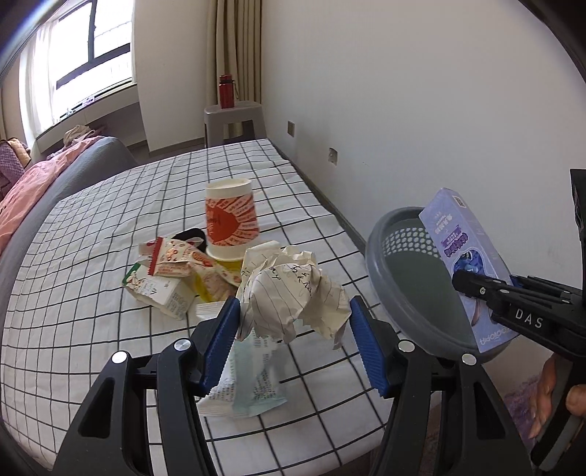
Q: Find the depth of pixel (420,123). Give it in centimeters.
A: 46.0 cm.
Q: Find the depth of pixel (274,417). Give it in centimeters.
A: 14.9 cm.
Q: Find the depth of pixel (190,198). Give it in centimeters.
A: 36.9 cm.
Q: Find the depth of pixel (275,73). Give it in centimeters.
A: 118.3 cm.
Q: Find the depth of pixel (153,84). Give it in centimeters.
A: 121.3 cm.
